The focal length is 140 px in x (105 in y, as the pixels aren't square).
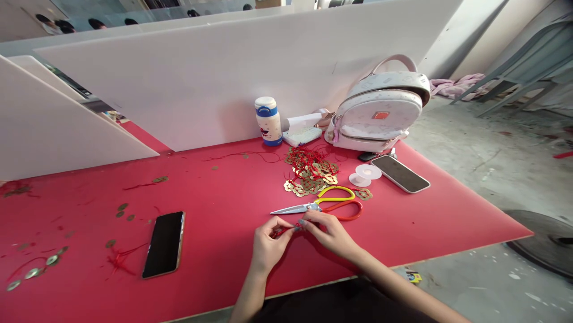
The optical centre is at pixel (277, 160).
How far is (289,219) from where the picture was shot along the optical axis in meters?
0.338

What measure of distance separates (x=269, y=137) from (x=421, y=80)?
425 millimetres

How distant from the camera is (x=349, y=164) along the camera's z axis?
469 millimetres

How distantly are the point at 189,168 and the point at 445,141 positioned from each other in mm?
2315

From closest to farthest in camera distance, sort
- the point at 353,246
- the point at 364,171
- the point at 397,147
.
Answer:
the point at 353,246, the point at 364,171, the point at 397,147

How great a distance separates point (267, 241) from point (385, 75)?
0.557 metres

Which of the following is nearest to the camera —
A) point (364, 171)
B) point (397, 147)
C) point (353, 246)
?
point (353, 246)

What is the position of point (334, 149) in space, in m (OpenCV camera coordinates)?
(0.211, -0.054, 0.521)

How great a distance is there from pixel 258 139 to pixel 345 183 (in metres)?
0.392

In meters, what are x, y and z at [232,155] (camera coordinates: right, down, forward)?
(-0.172, -0.027, 0.545)

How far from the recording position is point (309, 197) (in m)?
0.399

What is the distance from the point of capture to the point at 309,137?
0.525 m

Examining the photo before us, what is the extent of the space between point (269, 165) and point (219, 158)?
0.202 meters

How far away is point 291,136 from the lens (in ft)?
1.675

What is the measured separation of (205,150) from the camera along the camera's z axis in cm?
58.6

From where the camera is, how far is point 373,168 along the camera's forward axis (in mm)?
374

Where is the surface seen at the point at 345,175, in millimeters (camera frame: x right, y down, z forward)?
(212, 60, 438)

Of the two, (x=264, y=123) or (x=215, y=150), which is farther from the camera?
(x=215, y=150)

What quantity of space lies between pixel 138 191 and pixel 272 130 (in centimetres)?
52.5

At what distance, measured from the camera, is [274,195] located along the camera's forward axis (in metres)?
0.415

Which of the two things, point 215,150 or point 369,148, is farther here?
point 215,150

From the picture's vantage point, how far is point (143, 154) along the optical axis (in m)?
0.562

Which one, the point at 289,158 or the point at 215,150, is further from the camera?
the point at 215,150
